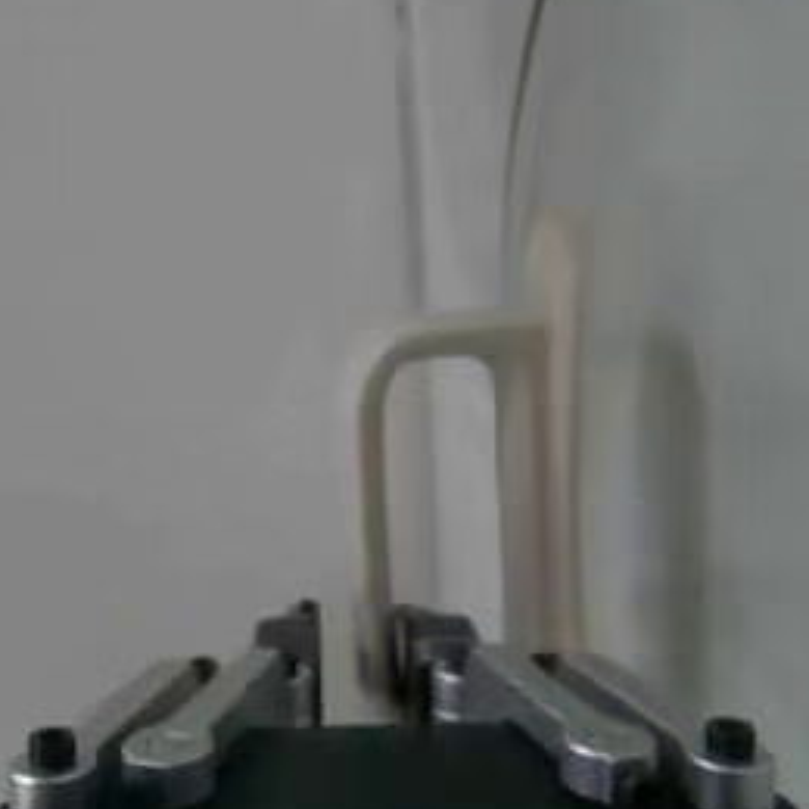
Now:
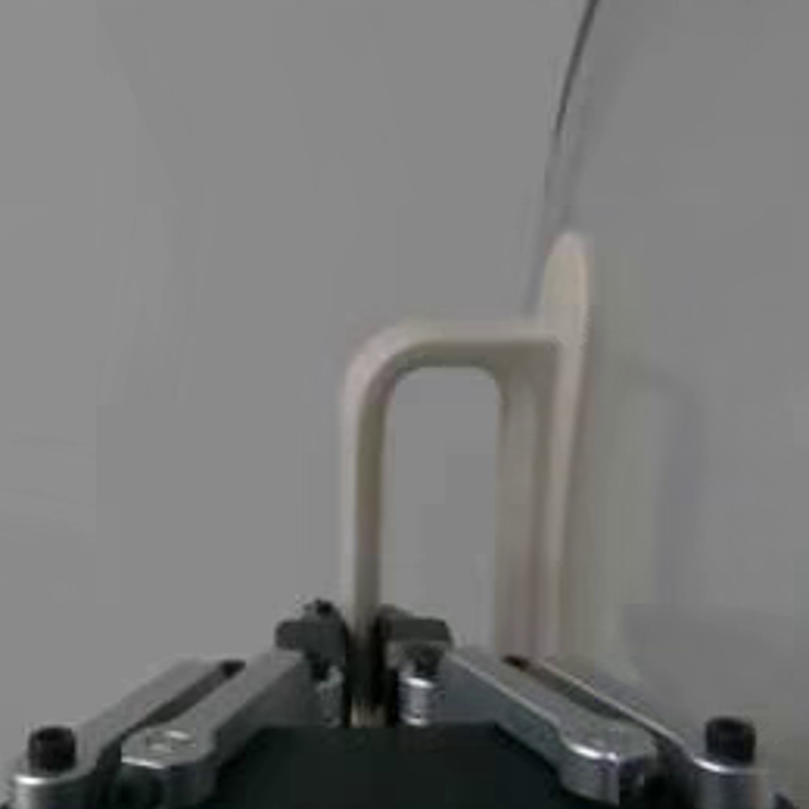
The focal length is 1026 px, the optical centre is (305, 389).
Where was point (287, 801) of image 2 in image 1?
on the gripper
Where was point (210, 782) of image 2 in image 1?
on the gripper
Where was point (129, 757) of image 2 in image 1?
on the gripper
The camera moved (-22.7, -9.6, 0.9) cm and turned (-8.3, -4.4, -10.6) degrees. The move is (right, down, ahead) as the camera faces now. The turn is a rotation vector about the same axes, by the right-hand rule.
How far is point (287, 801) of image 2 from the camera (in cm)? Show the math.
Match in image 1: it moves with the camera, so can't triangulate
Depth by eye ~ 15.6 cm
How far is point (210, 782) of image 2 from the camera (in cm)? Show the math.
Match in image 1: it moves with the camera, so can't triangulate
Depth by eye ~ 15.8 cm
